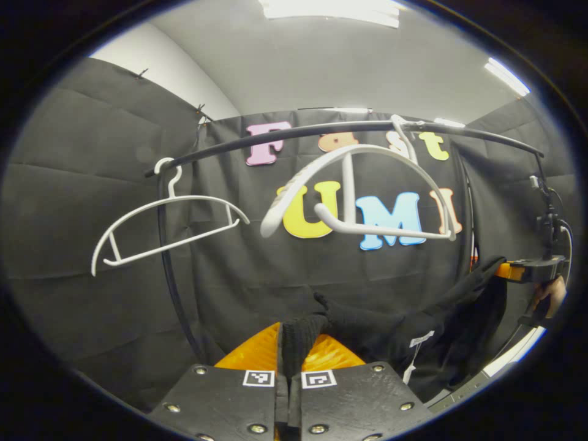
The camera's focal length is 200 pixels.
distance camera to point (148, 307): 64.0 centimeters.
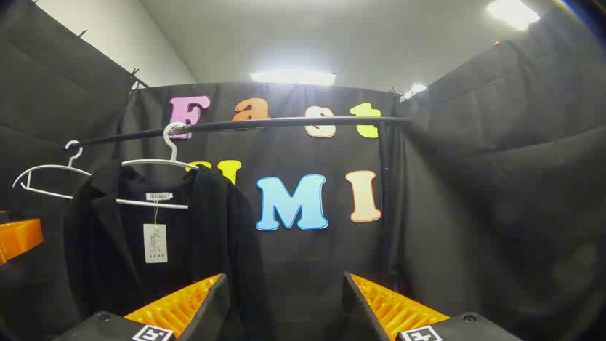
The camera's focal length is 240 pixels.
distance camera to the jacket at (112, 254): 26.1 centimeters.
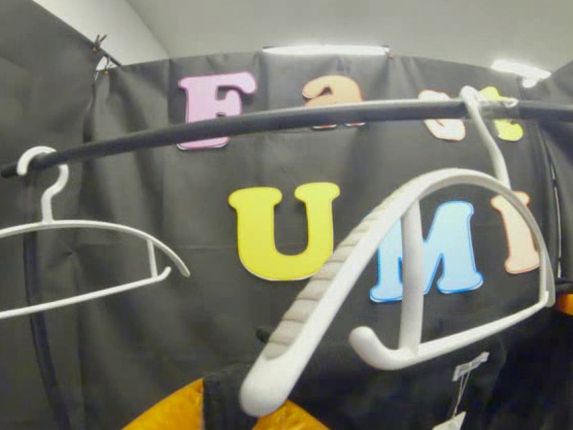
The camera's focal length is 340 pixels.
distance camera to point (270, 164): 104.4 centimeters.
